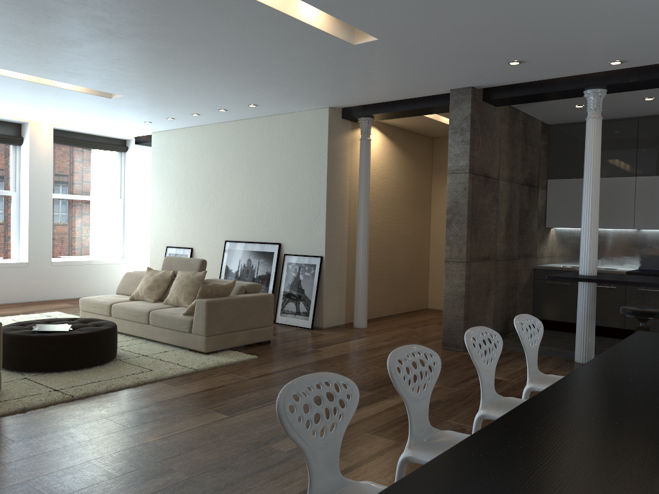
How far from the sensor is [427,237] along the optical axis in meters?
9.95

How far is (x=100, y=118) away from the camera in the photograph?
29.2 ft

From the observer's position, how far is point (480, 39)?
484 cm

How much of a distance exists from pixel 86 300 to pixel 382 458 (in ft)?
17.3

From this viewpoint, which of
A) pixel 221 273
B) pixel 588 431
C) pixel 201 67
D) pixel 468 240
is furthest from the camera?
pixel 221 273

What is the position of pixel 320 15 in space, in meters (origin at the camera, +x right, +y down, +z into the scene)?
(-0.08, -1.90, 4.69)

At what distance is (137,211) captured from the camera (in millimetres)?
11095

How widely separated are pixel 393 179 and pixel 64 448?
6559 millimetres

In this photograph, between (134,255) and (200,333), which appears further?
(134,255)

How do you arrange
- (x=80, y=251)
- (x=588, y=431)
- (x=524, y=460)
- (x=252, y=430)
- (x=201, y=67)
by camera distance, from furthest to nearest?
(x=80, y=251) → (x=201, y=67) → (x=252, y=430) → (x=588, y=431) → (x=524, y=460)

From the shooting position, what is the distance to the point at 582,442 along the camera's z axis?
1721 mm

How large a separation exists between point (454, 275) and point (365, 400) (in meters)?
2.47

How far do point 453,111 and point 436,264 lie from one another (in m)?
3.90

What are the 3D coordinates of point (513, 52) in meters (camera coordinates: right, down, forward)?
(1.67, -1.76, 5.16)

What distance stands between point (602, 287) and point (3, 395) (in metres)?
6.99

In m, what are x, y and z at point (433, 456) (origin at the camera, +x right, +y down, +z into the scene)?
(0.42, 0.86, 2.33)

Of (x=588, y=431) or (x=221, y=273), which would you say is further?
(x=221, y=273)

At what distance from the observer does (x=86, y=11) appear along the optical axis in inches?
175

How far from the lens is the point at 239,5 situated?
4233 millimetres

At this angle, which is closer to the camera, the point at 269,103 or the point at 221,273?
the point at 269,103

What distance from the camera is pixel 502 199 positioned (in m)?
7.20

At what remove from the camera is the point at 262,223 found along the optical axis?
8452 mm

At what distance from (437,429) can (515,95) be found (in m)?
4.81
